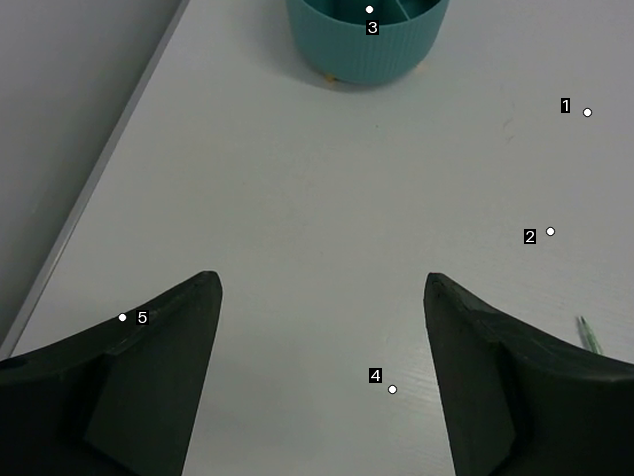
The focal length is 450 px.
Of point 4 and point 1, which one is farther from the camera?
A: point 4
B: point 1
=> B
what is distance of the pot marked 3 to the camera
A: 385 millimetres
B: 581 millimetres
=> A
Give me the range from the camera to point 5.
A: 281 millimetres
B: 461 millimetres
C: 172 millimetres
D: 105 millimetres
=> D
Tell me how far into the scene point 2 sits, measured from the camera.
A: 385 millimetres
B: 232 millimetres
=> A
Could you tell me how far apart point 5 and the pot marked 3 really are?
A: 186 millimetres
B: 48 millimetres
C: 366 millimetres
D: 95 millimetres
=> C
